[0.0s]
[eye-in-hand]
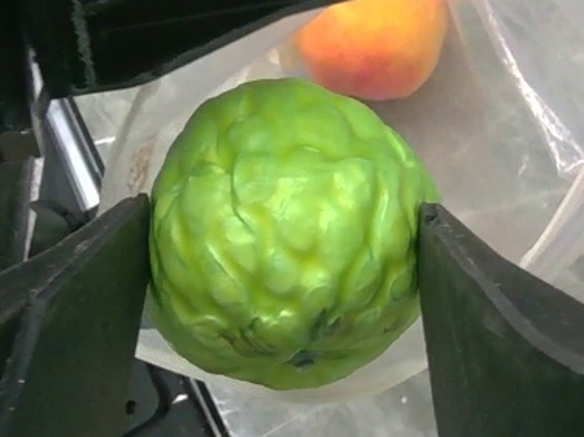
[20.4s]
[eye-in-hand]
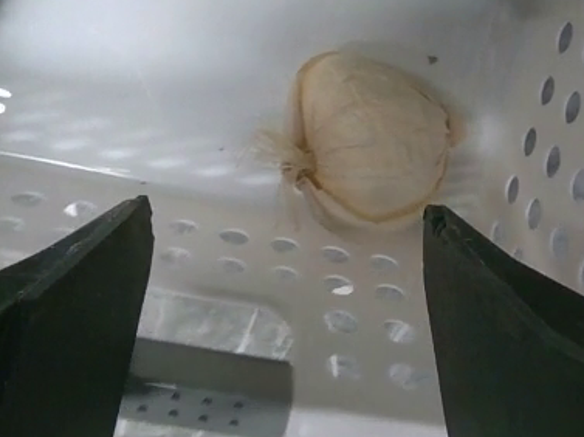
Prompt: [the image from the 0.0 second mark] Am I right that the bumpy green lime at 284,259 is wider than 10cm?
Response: no

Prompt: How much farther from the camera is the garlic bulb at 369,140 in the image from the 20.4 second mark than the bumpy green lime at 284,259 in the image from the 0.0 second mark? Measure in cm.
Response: 7.7

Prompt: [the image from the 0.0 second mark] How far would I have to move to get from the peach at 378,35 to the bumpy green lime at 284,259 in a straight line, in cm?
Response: 19.6

